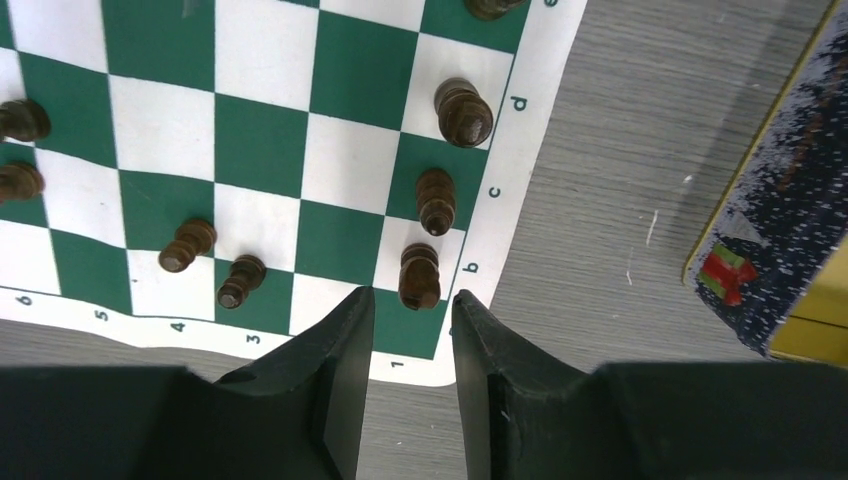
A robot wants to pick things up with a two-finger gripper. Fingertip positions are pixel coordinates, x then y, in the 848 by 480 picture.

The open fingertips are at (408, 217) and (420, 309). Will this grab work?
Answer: Yes

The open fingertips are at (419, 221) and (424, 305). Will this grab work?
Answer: Yes

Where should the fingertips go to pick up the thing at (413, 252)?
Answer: [[365, 279], [475, 253]]

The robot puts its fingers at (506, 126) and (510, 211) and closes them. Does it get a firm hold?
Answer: No

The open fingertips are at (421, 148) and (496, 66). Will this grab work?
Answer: Yes

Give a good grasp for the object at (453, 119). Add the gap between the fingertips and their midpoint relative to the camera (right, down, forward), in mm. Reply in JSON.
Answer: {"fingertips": [[408, 109], [511, 108]], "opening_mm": 36, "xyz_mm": [14, -47, 149]}

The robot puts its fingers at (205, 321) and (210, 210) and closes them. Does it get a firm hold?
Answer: No

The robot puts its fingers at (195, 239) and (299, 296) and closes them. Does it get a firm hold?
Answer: No

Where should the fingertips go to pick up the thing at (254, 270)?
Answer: [[239, 247], [249, 302]]

